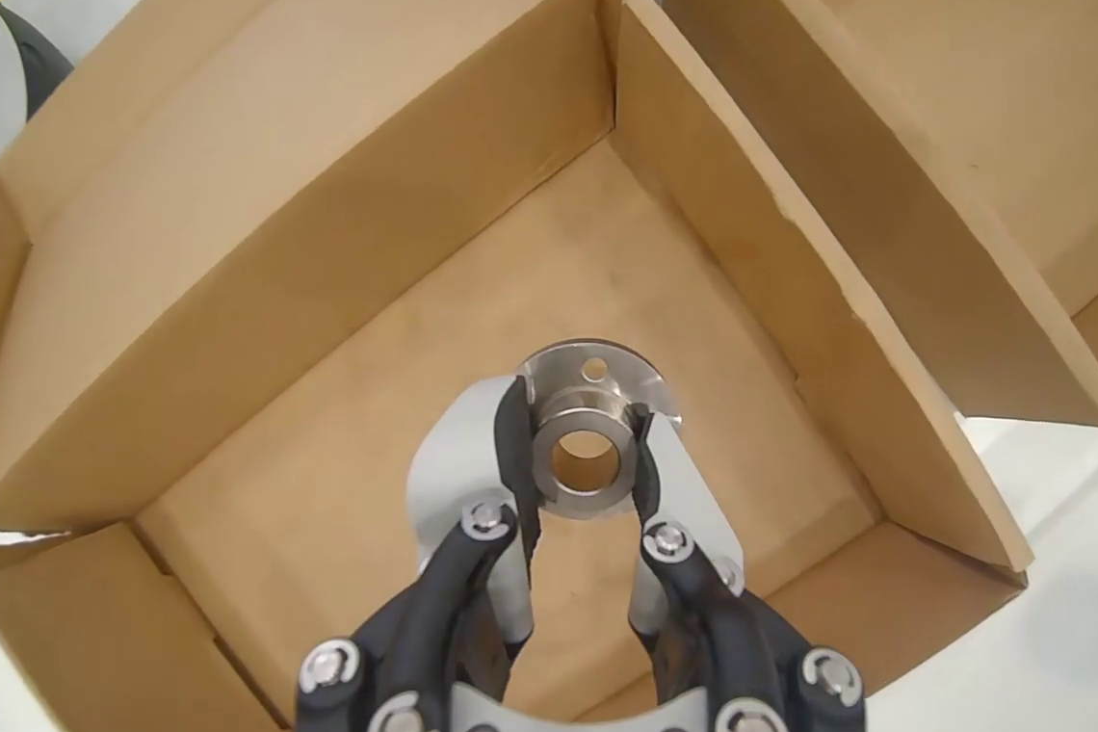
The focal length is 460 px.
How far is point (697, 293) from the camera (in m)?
0.193
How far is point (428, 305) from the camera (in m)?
0.202
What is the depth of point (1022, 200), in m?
0.181
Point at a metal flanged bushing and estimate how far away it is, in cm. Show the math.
Pixel: (587, 387)
Edge pixels: (592, 340), (615, 511)
Span in pixels = √((615 − 592)² + (511 − 340)²) = 173 px
Real span ≈ 5.1 cm
Depth = focal length × real span / span in pixels = 460 × 5.1 / 173 = 13.6 cm
